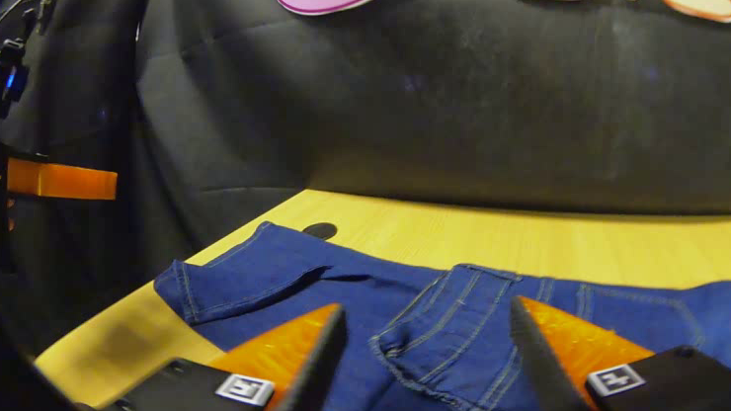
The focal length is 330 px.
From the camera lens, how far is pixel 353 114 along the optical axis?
20.38 inches

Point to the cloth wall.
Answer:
(488, 103)

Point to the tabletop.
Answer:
(587, 241)

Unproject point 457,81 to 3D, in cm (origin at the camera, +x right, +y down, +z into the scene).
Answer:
(12.5, -19.7, 39.6)

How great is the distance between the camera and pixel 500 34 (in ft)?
1.055

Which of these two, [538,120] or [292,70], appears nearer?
[538,120]

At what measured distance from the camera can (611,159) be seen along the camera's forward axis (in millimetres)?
347

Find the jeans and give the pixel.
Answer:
[478, 360]

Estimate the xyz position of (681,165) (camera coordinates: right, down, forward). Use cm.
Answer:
(46.0, -5.1, 28.7)

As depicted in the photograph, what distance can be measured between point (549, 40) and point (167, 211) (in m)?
1.279

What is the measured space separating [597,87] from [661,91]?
0.330 feet

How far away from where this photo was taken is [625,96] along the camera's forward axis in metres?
0.284

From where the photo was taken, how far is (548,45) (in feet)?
0.985

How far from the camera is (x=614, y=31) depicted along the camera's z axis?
0.787 ft

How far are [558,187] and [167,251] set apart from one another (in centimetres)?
124.7

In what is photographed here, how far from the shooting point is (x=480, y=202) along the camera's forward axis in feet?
1.695

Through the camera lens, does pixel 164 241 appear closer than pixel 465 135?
No

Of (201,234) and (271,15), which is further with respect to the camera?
(201,234)

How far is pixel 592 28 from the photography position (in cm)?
25.4

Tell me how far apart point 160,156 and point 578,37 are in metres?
1.164
